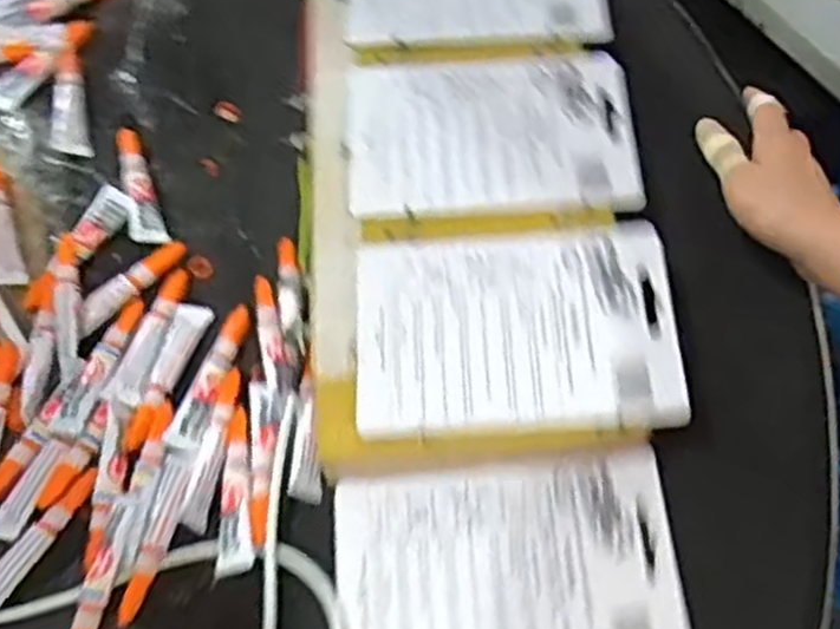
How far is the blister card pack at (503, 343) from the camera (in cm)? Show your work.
Edge pixels: (355, 335), (676, 324)
True size ≈ 16.7 cm
Size in the image = √((676 − 355)² + (335 − 324)²) = 321 px
Focal length ≈ 900 px
Depth = focal length × true size ÷ size in the image = 900 × 16.7 ÷ 321 = 46.8 cm
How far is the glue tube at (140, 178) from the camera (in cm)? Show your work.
Edge pixels: (119, 128), (154, 244)
True size ≈ 7.4 cm
Size in the image = √((154 − 119)² + (244 − 128)²) = 121 px
Depth = focal length × true size ÷ size in the image = 900 × 7.4 ÷ 121 = 55.0 cm
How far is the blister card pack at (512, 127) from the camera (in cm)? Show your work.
Edge pixels: (345, 145), (635, 134)
True size ≈ 17.1 cm
Size in the image = √((635 − 345)² + (145 − 134)²) = 290 px
Depth = focal length × true size ÷ size in the image = 900 × 17.1 ÷ 290 = 53.1 cm
